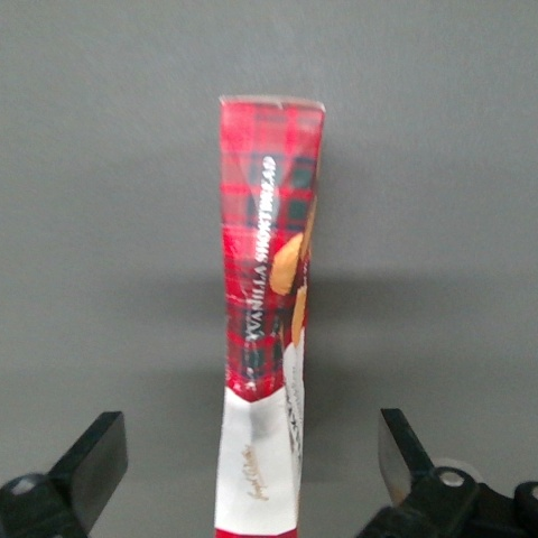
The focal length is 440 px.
Along the tool axis, the upright red cookie box at (266, 280) sits beyond the tool tip by 24 mm.
In the wrist view, the vertical jog that puts the tool tip in line with the upright red cookie box at (266, 280) is 47 mm up.
Centering the tool tip on the upright red cookie box at (266, 280) calls for a sideways translation of 6 mm to the right.
